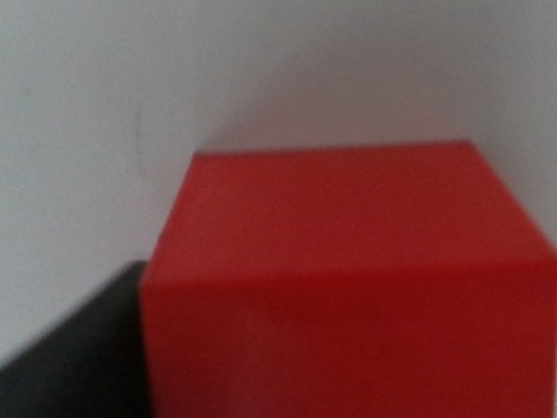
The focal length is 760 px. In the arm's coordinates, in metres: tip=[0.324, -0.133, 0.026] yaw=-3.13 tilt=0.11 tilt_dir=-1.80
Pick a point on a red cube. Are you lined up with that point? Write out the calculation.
Red cube: pixel (348, 283)
Where the gripper would land: (387, 324)
Error right in the image ≈ -0.007 m
Error up in the image ≈ 0.017 m
Image right, in the arm's axes = (cos(yaw), sin(yaw)) = (cos(-3.13), sin(-3.13)) = (-1.000, -0.012)
Image up, in the arm's axes = (-sin(yaw), cos(yaw)) = (0.012, -1.000)
Move = error right × image right + error up × image up = -0.007 × (-1.000, -0.012) + 0.017 × (0.012, -1.000) = (0.007, -0.017) m
Target = tip + move = (0.324, -0.133) + (0.007, -0.017) = (0.331, -0.150) m
Length of the move = √(0.007² + (-0.017)²) = 0.018 m
Lined up (within 0.02 m)? 0.018 < 0.02, so yes
